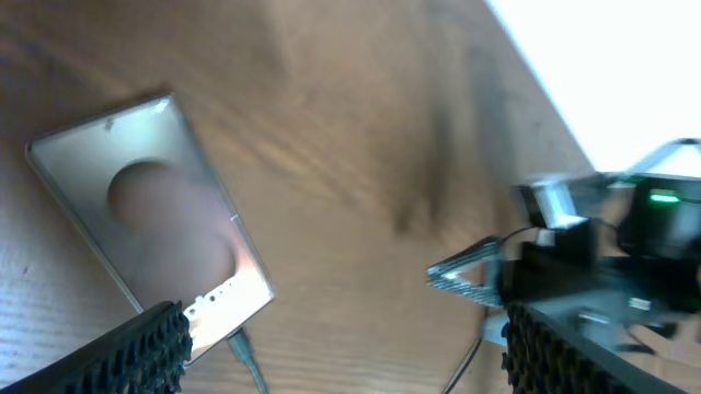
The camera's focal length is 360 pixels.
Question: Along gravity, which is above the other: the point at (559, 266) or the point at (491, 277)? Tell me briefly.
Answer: Of the point at (559, 266) and the point at (491, 277), the point at (559, 266) is higher.

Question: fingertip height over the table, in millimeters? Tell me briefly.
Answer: The tool tip's height over the table is 179 millimeters.

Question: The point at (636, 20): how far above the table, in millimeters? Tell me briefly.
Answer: The point at (636, 20) is 151 millimeters above the table.

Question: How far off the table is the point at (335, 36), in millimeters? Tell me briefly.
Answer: Relative to the table, the height of the point at (335, 36) is 0 millimeters.

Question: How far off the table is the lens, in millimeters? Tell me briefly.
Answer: The camera is 247 millimeters above the table.

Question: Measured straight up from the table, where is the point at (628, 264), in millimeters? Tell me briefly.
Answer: Relative to the table, the height of the point at (628, 264) is 194 millimeters.

